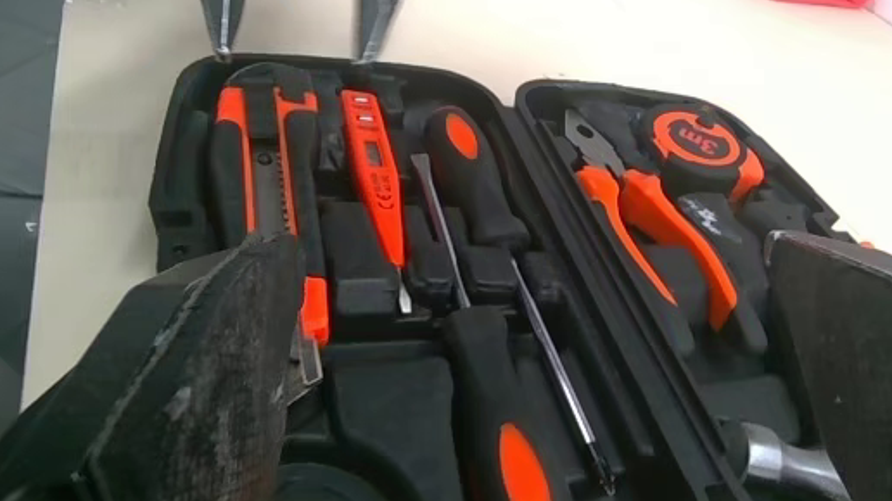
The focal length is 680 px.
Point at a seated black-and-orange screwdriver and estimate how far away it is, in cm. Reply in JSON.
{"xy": [267, 128], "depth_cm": 25.5}
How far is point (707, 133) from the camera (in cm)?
34.6
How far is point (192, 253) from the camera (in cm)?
20.3
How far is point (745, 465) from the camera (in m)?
0.201
